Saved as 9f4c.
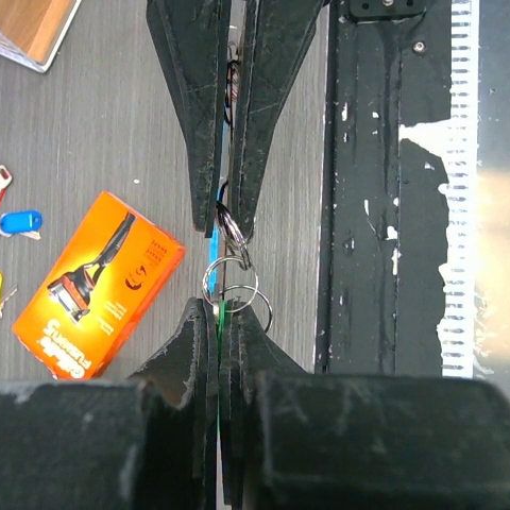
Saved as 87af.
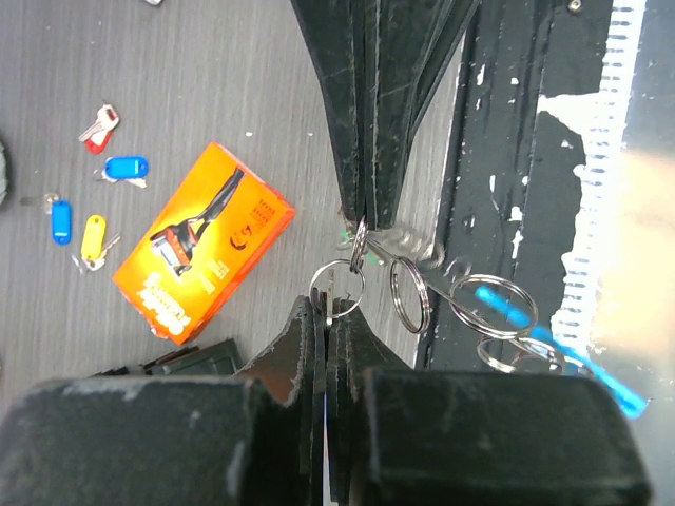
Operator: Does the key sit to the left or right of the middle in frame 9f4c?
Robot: left
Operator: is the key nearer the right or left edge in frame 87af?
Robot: left
